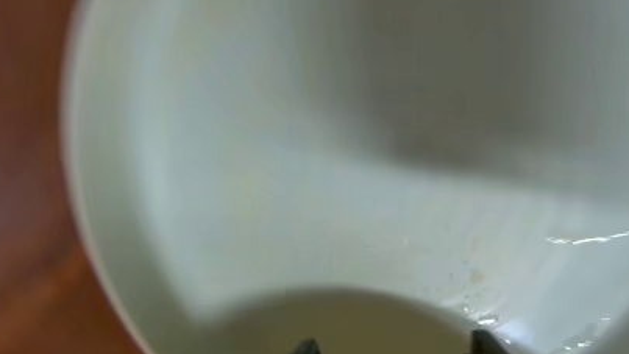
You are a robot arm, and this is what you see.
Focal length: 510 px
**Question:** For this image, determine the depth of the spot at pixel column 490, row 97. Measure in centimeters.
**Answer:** 13.2 cm

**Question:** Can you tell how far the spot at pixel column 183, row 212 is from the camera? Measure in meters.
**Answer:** 0.176 m

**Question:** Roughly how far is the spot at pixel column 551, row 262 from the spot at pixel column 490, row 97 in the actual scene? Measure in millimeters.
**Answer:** 49 mm

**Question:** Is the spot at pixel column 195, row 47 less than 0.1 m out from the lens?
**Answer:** No

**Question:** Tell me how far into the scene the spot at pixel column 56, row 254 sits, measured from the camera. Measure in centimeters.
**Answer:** 20.6 cm

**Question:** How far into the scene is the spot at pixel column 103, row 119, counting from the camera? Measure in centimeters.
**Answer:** 17.2 cm

